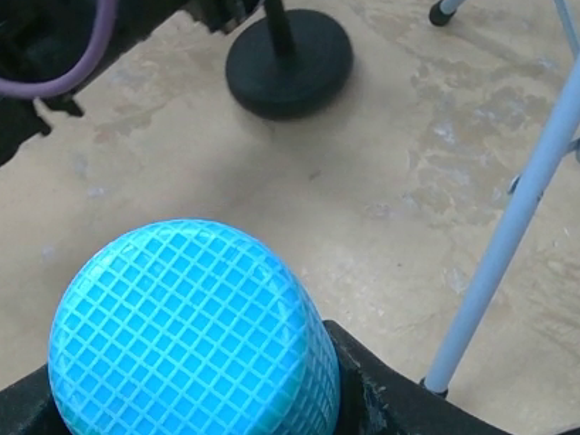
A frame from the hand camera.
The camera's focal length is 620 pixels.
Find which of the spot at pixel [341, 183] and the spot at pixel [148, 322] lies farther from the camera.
The spot at pixel [341, 183] is further away.
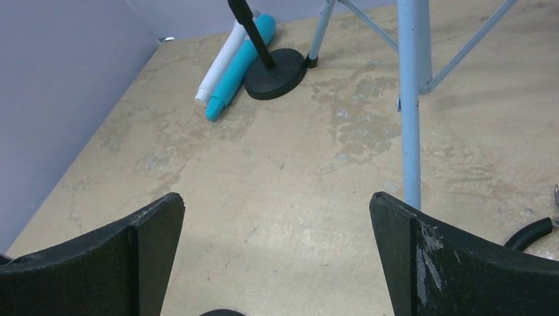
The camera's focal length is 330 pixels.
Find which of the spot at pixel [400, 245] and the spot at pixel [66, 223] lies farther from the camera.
The spot at pixel [66, 223] is further away.
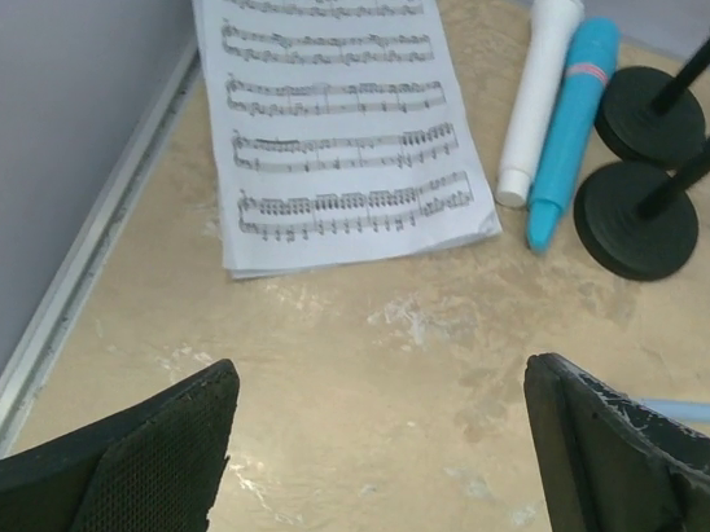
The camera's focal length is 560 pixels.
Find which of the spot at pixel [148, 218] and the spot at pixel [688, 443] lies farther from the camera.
The spot at pixel [148, 218] is further away.
